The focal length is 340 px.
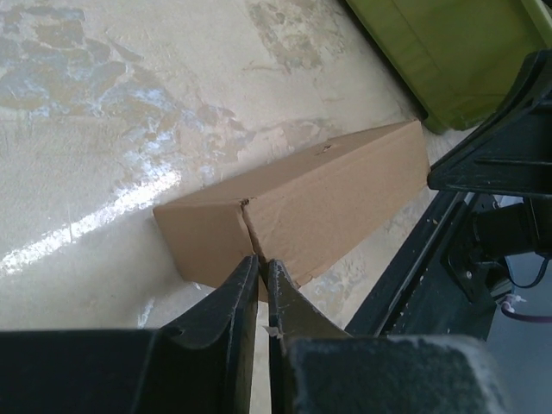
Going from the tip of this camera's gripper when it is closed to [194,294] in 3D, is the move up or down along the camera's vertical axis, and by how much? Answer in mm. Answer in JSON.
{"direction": "down", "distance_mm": 32}

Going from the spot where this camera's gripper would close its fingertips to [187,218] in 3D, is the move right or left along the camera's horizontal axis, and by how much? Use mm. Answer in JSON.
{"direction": "left", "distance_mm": 43}

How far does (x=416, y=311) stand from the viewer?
1.133 ft

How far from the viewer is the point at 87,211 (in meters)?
0.198

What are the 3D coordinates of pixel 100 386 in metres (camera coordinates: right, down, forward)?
(-0.016, 0.016, 0.030)

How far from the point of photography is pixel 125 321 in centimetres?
19.4

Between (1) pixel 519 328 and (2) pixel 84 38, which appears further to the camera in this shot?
(1) pixel 519 328

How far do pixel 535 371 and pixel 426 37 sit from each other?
17.51 inches

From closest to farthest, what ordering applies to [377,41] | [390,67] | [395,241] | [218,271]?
[218,271], [395,241], [377,41], [390,67]

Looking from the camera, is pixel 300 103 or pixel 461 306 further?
pixel 461 306

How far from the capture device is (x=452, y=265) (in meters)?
0.396

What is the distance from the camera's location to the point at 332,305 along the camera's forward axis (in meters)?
0.287

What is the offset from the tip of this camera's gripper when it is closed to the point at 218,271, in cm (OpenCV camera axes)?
(-2.5, 0.8, 3.1)

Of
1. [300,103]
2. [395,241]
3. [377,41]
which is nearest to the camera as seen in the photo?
[300,103]

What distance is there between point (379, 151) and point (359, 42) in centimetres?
28.5

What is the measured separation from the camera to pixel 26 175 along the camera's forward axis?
7.29 inches

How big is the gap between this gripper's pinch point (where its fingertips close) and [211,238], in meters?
0.037

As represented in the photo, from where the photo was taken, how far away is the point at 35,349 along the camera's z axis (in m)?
0.032

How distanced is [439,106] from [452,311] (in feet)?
0.853

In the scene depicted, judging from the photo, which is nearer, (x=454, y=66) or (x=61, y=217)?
(x=61, y=217)

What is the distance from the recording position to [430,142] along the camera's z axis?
475mm

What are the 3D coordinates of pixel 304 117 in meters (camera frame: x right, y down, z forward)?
(0.022, -0.091, 0.332)

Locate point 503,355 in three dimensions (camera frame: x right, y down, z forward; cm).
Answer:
(28.6, 18.8, 42.8)

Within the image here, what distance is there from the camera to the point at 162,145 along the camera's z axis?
0.237 metres

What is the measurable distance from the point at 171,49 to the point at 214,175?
0.107 meters

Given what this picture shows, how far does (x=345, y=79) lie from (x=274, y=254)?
305 mm

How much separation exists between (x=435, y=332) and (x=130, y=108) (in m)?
0.354
